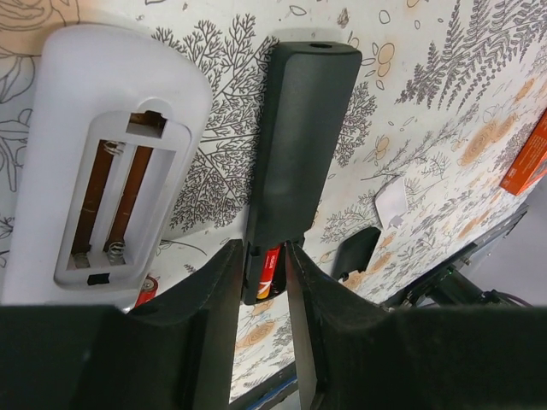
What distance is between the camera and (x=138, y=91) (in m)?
0.083

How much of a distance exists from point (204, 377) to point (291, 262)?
61 millimetres

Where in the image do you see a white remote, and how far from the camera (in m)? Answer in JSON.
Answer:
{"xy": [102, 162], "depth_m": 0.094}

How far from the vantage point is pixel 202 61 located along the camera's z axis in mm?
107

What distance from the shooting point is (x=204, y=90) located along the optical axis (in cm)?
9.7

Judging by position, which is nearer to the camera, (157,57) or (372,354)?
(372,354)

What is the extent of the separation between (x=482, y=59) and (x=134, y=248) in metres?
0.233

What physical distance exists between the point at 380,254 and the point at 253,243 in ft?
0.640

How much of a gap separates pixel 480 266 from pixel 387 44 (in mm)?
802

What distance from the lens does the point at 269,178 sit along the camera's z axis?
144 mm

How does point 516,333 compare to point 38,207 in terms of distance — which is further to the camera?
point 38,207

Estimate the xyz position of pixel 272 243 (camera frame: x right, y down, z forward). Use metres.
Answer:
(0.003, 0.018, 0.174)

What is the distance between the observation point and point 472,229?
19.61 inches

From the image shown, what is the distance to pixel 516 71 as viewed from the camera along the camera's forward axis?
251 millimetres

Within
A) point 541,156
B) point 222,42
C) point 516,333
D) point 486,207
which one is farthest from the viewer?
point 486,207

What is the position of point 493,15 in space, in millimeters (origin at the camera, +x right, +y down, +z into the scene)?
(129, -109, 188)

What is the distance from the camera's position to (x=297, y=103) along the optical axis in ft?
0.406

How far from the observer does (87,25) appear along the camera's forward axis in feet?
0.264
